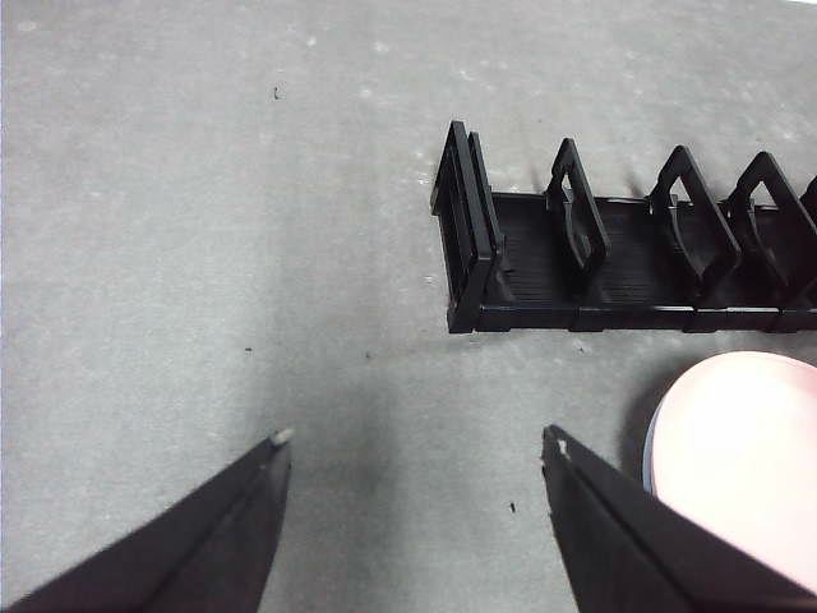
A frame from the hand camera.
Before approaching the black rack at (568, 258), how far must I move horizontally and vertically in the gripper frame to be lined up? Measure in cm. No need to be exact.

Right 11cm and down 4cm

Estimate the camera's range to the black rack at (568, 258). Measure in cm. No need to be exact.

~41cm

